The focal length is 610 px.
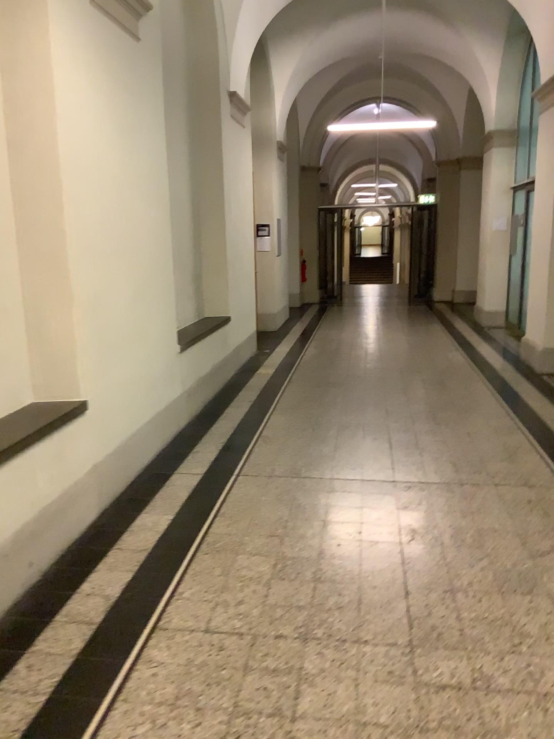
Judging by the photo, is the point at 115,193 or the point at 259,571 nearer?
the point at 259,571

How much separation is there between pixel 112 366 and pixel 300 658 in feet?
6.78

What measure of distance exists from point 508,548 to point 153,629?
173 centimetres

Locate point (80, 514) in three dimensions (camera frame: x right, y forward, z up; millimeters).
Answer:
(-1049, 3307, -820)

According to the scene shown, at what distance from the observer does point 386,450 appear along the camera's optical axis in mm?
4453

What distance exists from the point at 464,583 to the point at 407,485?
1.12 meters

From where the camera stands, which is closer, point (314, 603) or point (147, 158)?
point (314, 603)

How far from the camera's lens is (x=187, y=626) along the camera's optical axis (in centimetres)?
247

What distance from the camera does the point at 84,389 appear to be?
329 centimetres

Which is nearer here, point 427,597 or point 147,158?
point 427,597

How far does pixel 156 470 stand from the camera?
4.17 meters

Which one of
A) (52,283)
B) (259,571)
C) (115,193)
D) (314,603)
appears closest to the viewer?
(314,603)

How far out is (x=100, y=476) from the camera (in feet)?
11.7

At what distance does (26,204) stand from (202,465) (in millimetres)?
2035

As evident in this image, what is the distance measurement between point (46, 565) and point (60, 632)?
56cm

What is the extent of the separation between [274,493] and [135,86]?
2766mm

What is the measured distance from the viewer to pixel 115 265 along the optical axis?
3.71 m

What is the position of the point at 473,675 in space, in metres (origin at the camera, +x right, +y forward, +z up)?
(0.70, 2.17, -1.11)

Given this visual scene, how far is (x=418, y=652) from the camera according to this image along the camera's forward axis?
229cm

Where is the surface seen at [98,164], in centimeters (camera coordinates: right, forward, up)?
(-100, 345, 110)

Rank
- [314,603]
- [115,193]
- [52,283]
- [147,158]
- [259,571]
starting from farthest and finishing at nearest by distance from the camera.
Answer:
1. [147,158]
2. [115,193]
3. [52,283]
4. [259,571]
5. [314,603]

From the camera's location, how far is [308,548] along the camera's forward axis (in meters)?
3.08

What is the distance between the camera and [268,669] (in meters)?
2.21
